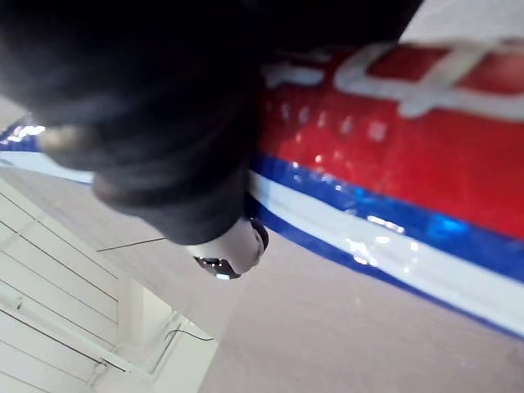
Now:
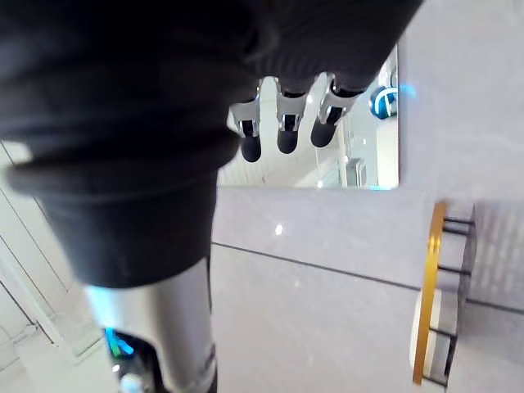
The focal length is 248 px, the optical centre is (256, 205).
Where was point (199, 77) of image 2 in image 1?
on the gripper
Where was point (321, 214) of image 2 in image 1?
hidden
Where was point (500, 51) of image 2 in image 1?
out of view
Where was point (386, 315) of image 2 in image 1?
hidden
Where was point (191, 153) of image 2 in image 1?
on the gripper
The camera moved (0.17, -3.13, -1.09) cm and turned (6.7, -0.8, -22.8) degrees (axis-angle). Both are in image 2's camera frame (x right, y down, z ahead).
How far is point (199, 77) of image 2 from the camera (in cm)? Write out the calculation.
In image 1: it moves with the camera, so can't triangulate
Depth: about 5.2 cm
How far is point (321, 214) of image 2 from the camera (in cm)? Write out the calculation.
In image 1: hidden, so can't triangulate
Depth: about 52.2 cm
